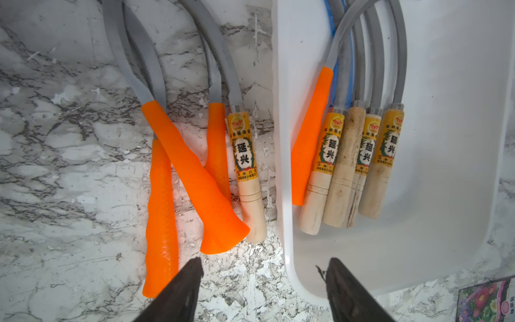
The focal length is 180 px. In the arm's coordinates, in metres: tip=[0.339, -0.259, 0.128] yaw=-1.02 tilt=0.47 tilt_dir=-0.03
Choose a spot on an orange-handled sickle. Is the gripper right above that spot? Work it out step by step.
Orange-handled sickle: at (161, 258)
Spot straight below the gripper: (236, 212)
Gap right in the picture ≈ -0.072 m
Gap up in the picture ≈ -0.043 m
Picture right, in the arm's axes = (cos(yaw), sin(yaw)) = (cos(-1.02), sin(-1.02)) = (0.523, -0.852)
Picture up, in the arm's axes = (-sin(yaw), cos(yaw)) = (0.852, 0.523)
Move = gap right · picture right + gap up · picture up = -0.072 · (0.523, -0.852) + (-0.043) · (0.852, 0.523) = (-0.074, 0.039) m
Goal = tip + move = (0.339, -0.259) + (-0.074, 0.039) = (0.265, -0.220) m
Length of the move = √((-0.074)² + 0.039²) = 0.084 m
Lined up (within 0.02 m)? 0.084 ≥ 0.02, so no
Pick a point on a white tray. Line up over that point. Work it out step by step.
White tray: at (424, 239)
Spot straight below the gripper: (236, 212)
Gap right in the picture ≈ 0.225 m
Gap up in the picture ≈ -0.045 m
Picture right, in the arm's axes = (cos(yaw), sin(yaw)) = (cos(-1.02), sin(-1.02)) = (0.523, -0.852)
Picture up, in the arm's axes = (-sin(yaw), cos(yaw)) = (0.852, 0.523)
Move = gap right · picture right + gap up · picture up = 0.225 · (0.523, -0.852) + (-0.045) · (0.852, 0.523) = (0.079, -0.215) m
Goal = tip + move = (0.339, -0.259) + (0.079, -0.215) = (0.418, -0.474) m
Length of the move = √(0.079² + (-0.215)²) = 0.229 m
Lined up before the move (within 0.02 m)? 0.229 ≥ 0.02, so no
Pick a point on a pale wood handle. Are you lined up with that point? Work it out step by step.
Pale wood handle: at (335, 211)
Spot straight below the gripper: (236, 212)
Gap right in the picture ≈ 0.107 m
Gap up in the picture ≈ -0.007 m
Picture right, in the arm's axes = (cos(yaw), sin(yaw)) = (cos(-1.02), sin(-1.02)) = (0.523, -0.852)
Picture up, in the arm's axes = (-sin(yaw), cos(yaw)) = (0.852, 0.523)
Move = gap right · picture right + gap up · picture up = 0.107 · (0.523, -0.852) + (-0.007) · (0.852, 0.523) = (0.050, -0.095) m
Goal = tip + move = (0.339, -0.259) + (0.050, -0.095) = (0.389, -0.354) m
Length of the move = √(0.050² + (-0.095)²) = 0.107 m
Lined up (within 0.02 m)? 0.107 ≥ 0.02, so no
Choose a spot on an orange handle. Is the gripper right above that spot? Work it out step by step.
Orange handle: at (304, 146)
Spot straight below the gripper: (236, 212)
Gap right in the picture ≈ 0.075 m
Gap up in the picture ≈ 0.059 m
Picture right, in the arm's axes = (cos(yaw), sin(yaw)) = (cos(-1.02), sin(-1.02)) = (0.523, -0.852)
Picture up, in the arm's axes = (-sin(yaw), cos(yaw)) = (0.852, 0.523)
Move = gap right · picture right + gap up · picture up = 0.075 · (0.523, -0.852) + 0.059 · (0.852, 0.523) = (0.089, -0.033) m
Goal = tip + move = (0.339, -0.259) + (0.089, -0.033) = (0.428, -0.292) m
Length of the move = √(0.089² + (-0.033)²) = 0.095 m
Lined up (within 0.02 m)? 0.095 ≥ 0.02, so no
